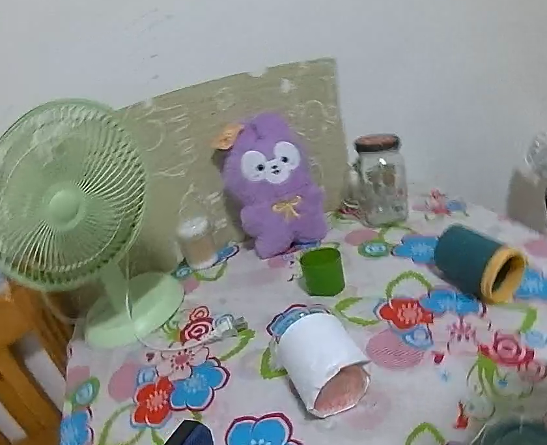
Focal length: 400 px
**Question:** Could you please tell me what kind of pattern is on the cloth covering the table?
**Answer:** The cloth has a colorful pattern of flowers.

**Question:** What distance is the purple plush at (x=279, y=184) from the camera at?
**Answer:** 60.7 cm

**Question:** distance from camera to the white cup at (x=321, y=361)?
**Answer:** 30.5 cm

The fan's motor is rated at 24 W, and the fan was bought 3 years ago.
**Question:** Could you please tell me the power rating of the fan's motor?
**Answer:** The fan's motor is rated at 24 W.

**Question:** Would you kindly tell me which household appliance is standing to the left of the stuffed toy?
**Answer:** The electric fan.

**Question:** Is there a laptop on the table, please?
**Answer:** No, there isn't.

